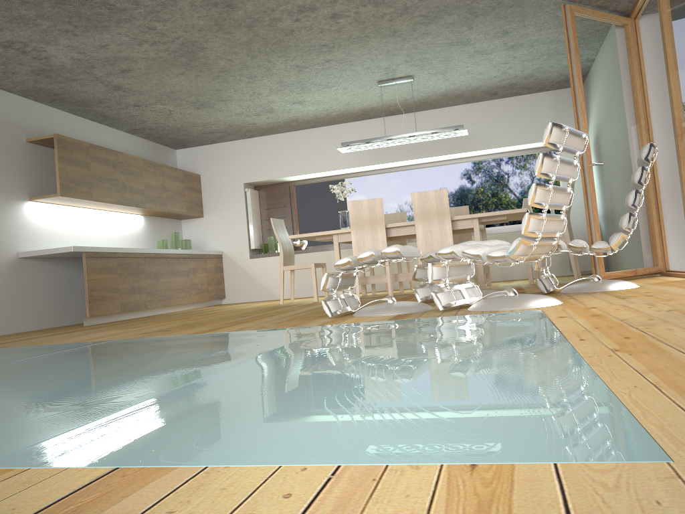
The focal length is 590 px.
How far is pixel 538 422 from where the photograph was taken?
100 centimetres

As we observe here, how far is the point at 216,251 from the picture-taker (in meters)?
8.78

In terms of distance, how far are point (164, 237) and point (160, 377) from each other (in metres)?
7.04

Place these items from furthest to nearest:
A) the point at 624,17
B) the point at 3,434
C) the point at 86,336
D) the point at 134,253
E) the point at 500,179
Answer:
the point at 500,179, the point at 134,253, the point at 624,17, the point at 86,336, the point at 3,434

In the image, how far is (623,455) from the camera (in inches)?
31.5

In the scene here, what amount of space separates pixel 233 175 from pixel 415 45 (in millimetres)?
4049

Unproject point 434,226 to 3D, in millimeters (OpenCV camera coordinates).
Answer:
(906, -125, 5839)

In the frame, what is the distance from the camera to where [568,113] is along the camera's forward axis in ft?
25.6

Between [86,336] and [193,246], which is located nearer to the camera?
[86,336]

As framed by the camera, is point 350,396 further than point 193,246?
No

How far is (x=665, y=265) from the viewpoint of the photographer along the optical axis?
17.8 feet

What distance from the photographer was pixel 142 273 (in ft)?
22.8

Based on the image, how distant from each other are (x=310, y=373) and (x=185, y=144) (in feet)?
25.6

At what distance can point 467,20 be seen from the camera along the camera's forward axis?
5.34 meters

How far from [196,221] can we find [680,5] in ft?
22.6

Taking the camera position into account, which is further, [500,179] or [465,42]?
[500,179]

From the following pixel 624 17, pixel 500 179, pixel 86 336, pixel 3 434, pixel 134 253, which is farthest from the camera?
pixel 500 179

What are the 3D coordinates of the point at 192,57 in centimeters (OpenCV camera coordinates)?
(-142, -172, 560)

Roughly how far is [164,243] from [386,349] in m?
6.33

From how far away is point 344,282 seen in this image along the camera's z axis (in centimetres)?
407

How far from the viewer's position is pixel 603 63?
5.28 meters

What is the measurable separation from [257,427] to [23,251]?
580 centimetres

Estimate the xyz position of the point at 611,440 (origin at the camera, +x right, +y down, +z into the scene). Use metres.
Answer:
(0.39, 0.29, 0.87)
